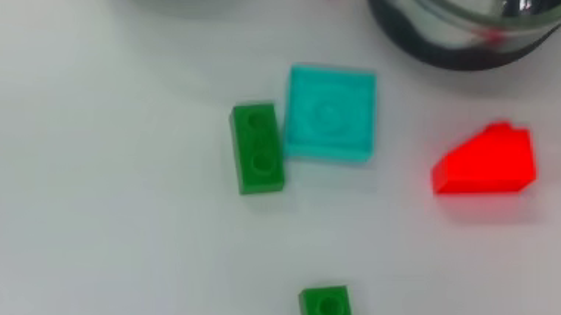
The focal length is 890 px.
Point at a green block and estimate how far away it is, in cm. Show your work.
Position in the image: (256, 146)
Endpoints: (252, 105), (263, 191)
Size in the image = √((263 - 252)² + (191 - 105)²) = 87 px
Actual size ≈ 3.4 cm
Depth = focal length · actual size / size in the image = 890 · 3.4 / 87 = 34.8 cm
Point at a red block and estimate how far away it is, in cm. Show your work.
Position in the image: (496, 161)
Endpoints: (441, 159), (533, 156)
Size in the image = √((533 - 441)² + (159 - 156)²) = 92 px
Actual size ≈ 3.2 cm
Depth = focal length · actual size / size in the image = 890 · 3.2 / 92 = 31.0 cm
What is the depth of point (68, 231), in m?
0.331
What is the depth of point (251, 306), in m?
0.323
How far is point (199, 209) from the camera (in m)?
0.334
